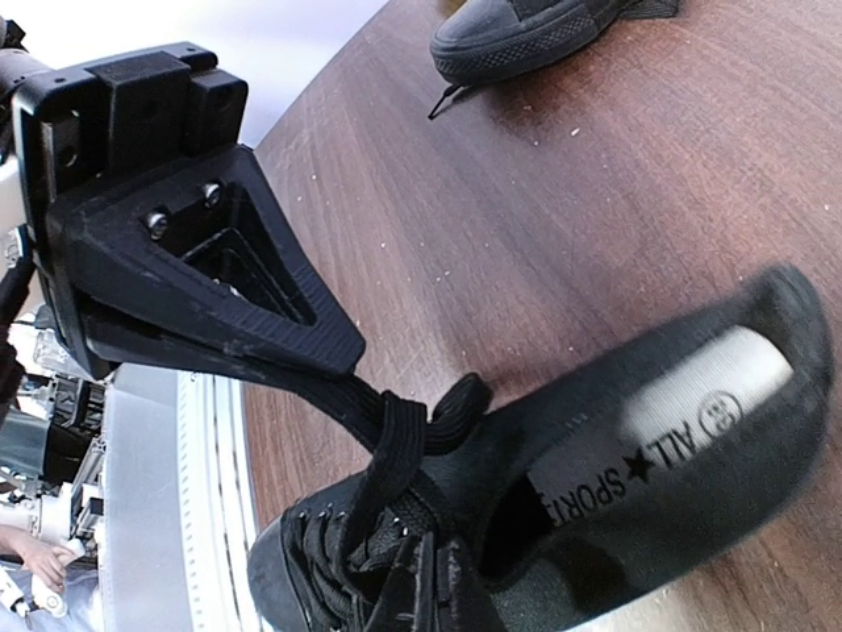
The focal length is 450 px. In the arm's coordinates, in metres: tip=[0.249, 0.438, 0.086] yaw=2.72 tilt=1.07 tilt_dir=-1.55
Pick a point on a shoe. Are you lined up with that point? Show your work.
Shoe: pixel (583, 494)
Spot straight below the gripper: (499, 547)
Offset right in the picture: about 0.023 m
Offset up in the picture: about 0.012 m
Picture right, in the arm's axes = (cos(yaw), sin(yaw)) = (cos(2.72), sin(2.72)) = (-0.912, 0.409)
Picture up, in the arm's axes = (-sin(yaw), cos(yaw)) = (-0.409, -0.912)
Move = offset right * picture right + offset up * picture up = 0.023 * (-0.912, 0.409) + 0.012 * (-0.409, -0.912) = (-0.026, -0.002) m
Goal = tip + move = (0.249, 0.438) + (-0.026, -0.002) = (0.223, 0.436) m
Distance to move = sqrt((-0.026)^2 + (-0.002)^2) = 0.026 m
Lined up (within 0.02 m)? 0.026 >= 0.02, so no
